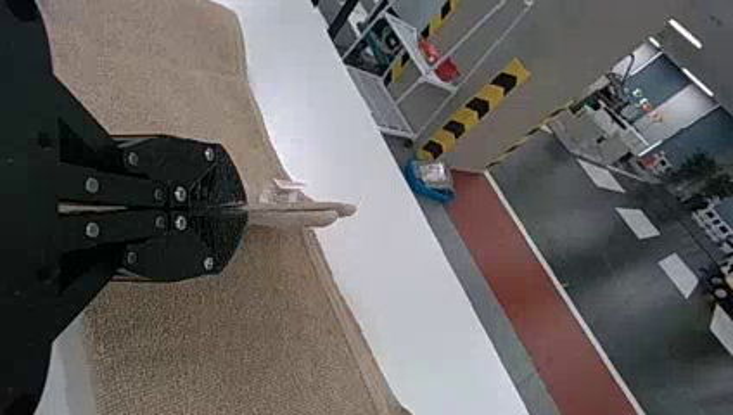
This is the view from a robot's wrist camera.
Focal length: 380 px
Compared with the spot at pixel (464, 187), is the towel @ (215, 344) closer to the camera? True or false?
true
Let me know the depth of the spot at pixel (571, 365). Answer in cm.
209.7
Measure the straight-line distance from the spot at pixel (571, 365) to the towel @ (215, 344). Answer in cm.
237.7
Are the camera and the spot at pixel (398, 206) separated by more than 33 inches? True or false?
false
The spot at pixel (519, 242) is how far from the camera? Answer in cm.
263.8
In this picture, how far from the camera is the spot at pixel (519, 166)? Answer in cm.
373.5
